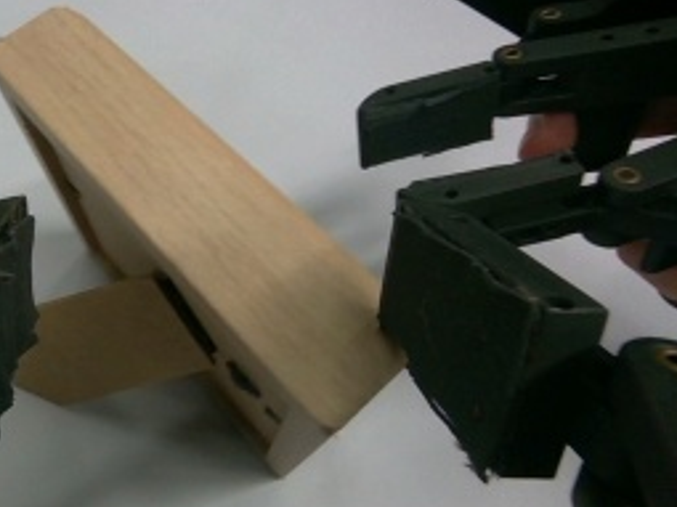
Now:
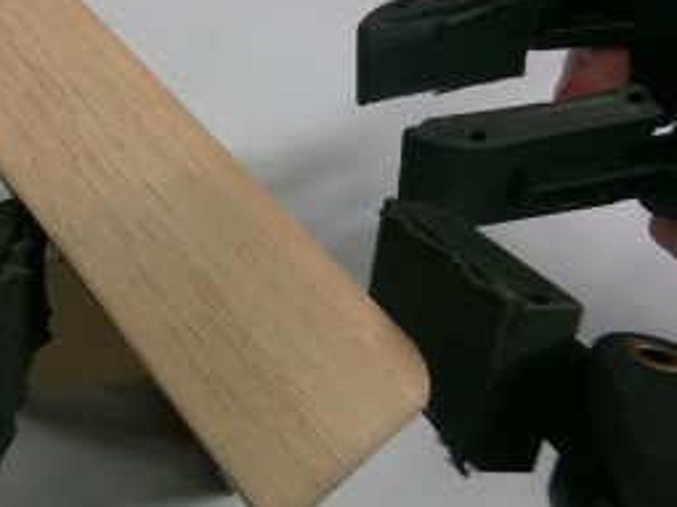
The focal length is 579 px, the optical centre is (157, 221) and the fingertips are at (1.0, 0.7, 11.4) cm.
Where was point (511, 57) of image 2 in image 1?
[480, 126]
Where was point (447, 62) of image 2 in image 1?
[430, 133]
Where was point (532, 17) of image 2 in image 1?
[494, 95]
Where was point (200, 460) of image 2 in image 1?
[249, 448]
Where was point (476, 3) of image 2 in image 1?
[449, 89]
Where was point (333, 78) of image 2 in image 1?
[343, 128]
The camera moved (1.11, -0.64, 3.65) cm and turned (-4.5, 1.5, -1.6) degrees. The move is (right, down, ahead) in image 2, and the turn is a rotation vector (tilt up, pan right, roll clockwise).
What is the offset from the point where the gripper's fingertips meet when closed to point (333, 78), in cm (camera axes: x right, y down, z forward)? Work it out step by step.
In image 1: (343, 128)
Lens distortion: small
Corrected for the turn = (343, 128) rotated by (4.5, -1.5, 1.6) degrees = (332, 87)
Shift in y = 87 - 78 = 9 px, too small to triangulate
Estimated depth ≈ 31.7 cm
Right of the camera = (x - centre x) × depth / focal length = (333 - 157) × 31.7 / 579 = 9.6 cm
Down from the camera = (y - centre y) × depth / focal length = (78 - 221) × 31.7 / 579 = -7.8 cm
Offset = (right, down, depth) - fingertips = (9.6, -7.8, 31.7) - (1.0, 0.7, 11.4) = (8.6, -8.5, 20.3) cm
Would the fingertips close on that exact spot? no
